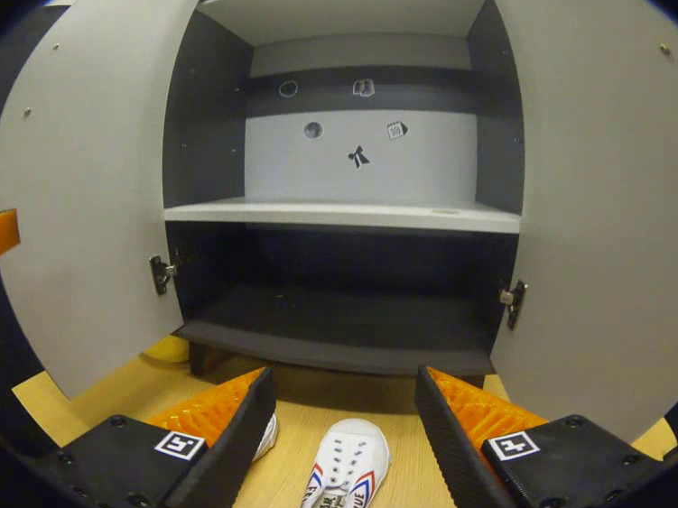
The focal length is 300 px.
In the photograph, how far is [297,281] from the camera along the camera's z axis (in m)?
0.59

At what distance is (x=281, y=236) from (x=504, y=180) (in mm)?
439

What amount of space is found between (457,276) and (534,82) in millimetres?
442

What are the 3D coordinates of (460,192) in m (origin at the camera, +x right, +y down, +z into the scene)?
(0.245, -0.140, 0.532)

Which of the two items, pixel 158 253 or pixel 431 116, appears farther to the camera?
pixel 431 116

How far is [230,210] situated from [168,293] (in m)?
0.18

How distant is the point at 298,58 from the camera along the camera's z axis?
487mm

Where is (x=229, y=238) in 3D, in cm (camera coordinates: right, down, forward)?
(-21.7, -3.4, 54.2)

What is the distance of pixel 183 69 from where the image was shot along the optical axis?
313 mm

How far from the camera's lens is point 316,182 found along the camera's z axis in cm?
57.1

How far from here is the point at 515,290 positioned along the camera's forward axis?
0.26 m

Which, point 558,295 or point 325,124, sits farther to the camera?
point 325,124

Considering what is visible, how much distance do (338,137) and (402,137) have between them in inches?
5.03

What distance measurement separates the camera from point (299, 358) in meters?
0.33

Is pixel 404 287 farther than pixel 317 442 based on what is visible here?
Yes

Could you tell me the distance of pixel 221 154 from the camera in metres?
0.48

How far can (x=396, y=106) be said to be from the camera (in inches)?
19.50
